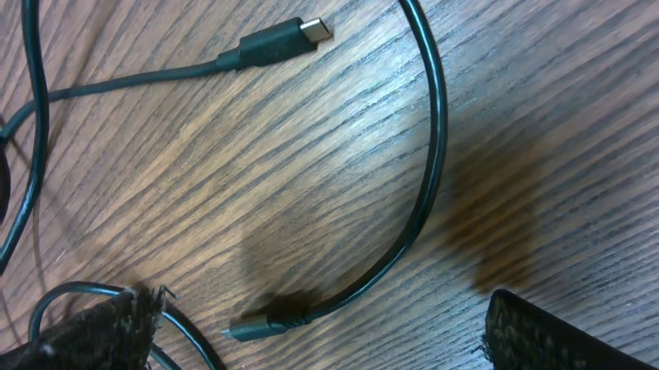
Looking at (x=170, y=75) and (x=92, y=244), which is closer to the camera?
(x=170, y=75)

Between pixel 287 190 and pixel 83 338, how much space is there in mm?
74

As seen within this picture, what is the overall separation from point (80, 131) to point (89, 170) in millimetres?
19

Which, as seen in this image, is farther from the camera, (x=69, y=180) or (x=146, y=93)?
(x=69, y=180)

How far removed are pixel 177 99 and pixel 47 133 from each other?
3.33 inches

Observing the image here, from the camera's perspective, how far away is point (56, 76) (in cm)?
15.8

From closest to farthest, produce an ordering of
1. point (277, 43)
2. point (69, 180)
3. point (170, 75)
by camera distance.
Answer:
1. point (277, 43)
2. point (170, 75)
3. point (69, 180)

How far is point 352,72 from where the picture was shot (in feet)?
0.360

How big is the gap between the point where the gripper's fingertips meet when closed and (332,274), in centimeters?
3.0

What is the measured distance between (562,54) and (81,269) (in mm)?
227

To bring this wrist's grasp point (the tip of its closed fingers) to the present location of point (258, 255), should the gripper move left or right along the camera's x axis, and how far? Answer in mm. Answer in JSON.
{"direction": "left", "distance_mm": 27}

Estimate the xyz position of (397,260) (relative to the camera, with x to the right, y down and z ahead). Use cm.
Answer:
(2.4, 2.7, 11.5)

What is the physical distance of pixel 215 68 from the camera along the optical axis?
0.126 metres

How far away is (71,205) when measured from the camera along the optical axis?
6.67 inches

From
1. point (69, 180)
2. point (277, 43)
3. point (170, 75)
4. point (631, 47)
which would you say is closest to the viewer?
point (631, 47)

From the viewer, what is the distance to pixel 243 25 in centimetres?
12.0

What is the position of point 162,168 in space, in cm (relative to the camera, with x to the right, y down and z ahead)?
(-7.2, -0.7, 14.5)

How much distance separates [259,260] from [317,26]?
0.295 feet

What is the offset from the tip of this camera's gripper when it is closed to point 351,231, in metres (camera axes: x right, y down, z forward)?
(0.009, -0.018, 0.025)

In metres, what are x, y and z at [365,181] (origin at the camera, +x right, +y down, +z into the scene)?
(0.013, -0.001, 0.115)

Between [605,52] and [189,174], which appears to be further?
[189,174]

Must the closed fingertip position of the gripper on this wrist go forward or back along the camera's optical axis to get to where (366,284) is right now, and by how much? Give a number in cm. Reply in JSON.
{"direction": "forward", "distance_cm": 2.5}

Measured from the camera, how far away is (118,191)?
15.6 centimetres

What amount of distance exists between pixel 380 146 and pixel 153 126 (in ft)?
0.321

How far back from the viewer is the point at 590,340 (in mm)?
66

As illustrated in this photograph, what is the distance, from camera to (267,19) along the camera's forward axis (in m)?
0.117

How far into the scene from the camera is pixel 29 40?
0.491 feet
